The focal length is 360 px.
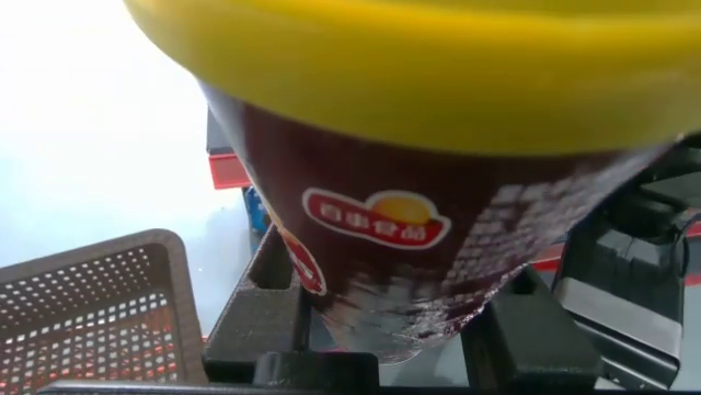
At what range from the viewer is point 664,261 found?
445mm

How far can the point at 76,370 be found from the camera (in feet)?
1.187

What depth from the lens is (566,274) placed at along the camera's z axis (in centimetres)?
45.6

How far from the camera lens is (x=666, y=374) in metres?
0.392

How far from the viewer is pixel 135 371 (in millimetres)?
369

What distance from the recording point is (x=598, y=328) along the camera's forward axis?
1.369 ft
